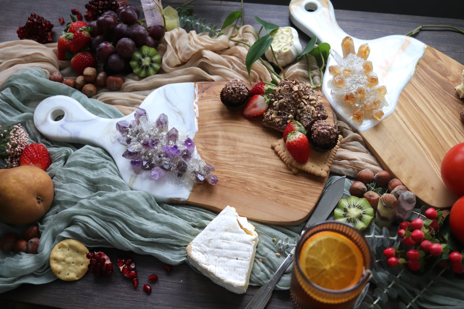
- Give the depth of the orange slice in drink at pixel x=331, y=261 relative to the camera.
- Measured from the camera, the orange slice in drink at pixel x=331, y=261 is 0.472 m away.
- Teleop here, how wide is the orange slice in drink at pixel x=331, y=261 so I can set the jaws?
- Side to side, the width of the orange slice in drink at pixel x=331, y=261 is about 0.064 m.
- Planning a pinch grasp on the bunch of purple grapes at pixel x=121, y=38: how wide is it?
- Side to side, the width of the bunch of purple grapes at pixel x=121, y=38 is about 0.089 m.
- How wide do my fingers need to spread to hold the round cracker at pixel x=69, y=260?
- From the image, the width of the round cracker at pixel x=69, y=260 is estimated at 0.049 m.
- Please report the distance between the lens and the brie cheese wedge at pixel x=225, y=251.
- The image puts the brie cheese wedge at pixel x=225, y=251 at a depth of 0.538 m.
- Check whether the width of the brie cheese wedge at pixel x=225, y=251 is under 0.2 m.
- Yep.
